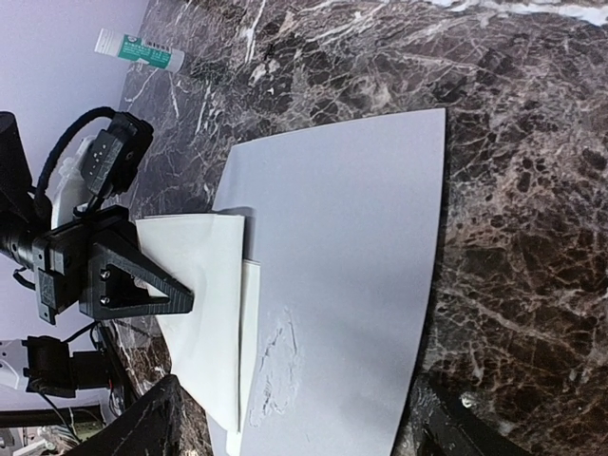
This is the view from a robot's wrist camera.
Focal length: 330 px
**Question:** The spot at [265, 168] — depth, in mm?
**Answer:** The spot at [265, 168] sits about 162 mm away.

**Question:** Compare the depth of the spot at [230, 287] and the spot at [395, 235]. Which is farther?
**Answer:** My answer is the spot at [230, 287].

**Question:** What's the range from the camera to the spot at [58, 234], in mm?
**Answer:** It's about 172 mm away.

